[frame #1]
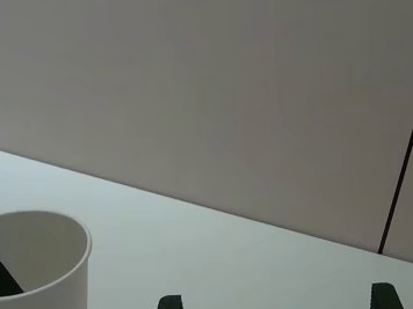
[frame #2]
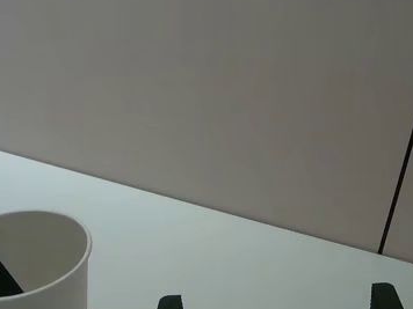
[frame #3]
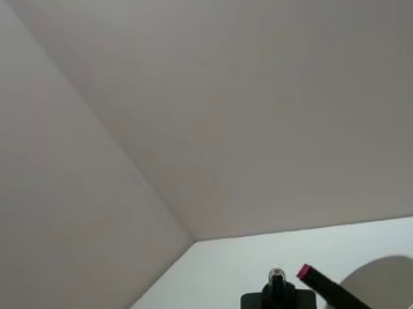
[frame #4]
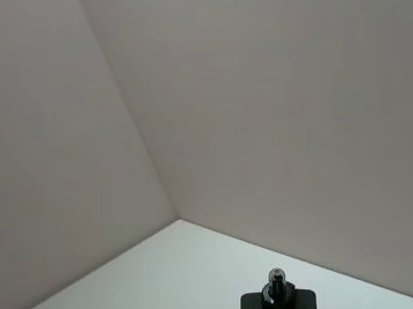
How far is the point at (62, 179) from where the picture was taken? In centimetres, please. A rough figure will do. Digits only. 90
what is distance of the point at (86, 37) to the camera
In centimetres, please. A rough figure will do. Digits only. 90
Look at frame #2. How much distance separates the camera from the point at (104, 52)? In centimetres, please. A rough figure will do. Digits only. 52
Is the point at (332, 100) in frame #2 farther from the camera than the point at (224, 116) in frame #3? No.
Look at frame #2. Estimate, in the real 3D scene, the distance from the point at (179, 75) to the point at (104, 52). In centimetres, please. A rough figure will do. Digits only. 9
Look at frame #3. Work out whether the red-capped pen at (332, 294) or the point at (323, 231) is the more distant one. point at (323, 231)
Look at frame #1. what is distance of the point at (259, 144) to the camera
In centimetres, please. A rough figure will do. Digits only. 48
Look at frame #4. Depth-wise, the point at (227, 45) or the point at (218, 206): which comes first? point at (227, 45)
